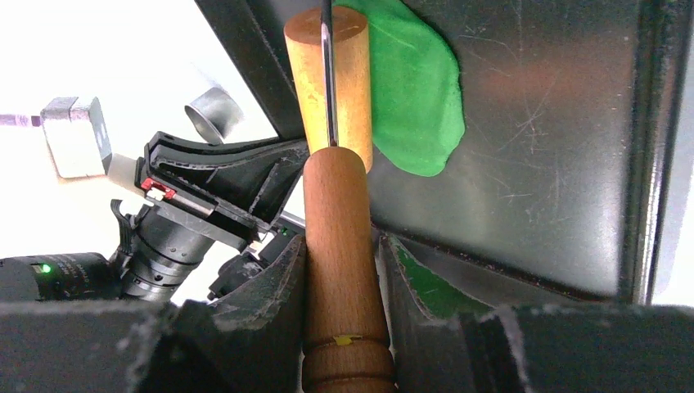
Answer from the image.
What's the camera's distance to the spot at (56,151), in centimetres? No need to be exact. 20 cm
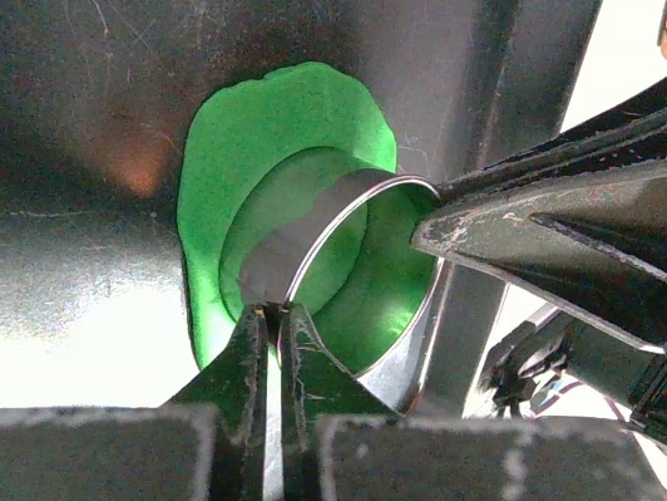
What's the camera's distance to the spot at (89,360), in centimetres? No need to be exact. 14 cm
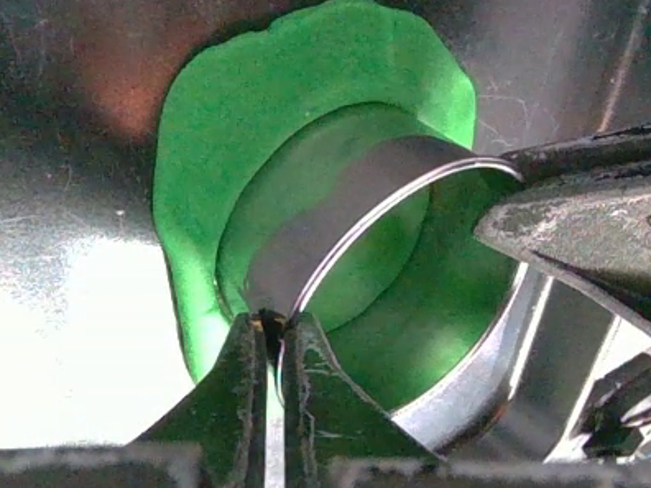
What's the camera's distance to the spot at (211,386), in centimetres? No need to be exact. 10 cm
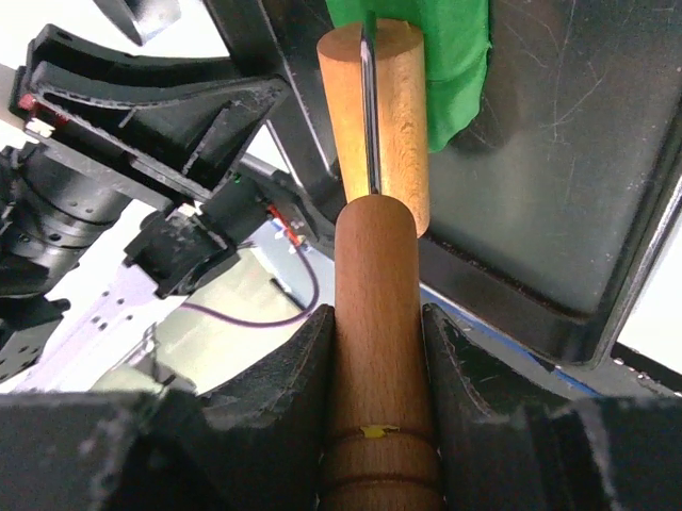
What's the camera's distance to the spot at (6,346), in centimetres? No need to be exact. 30 cm
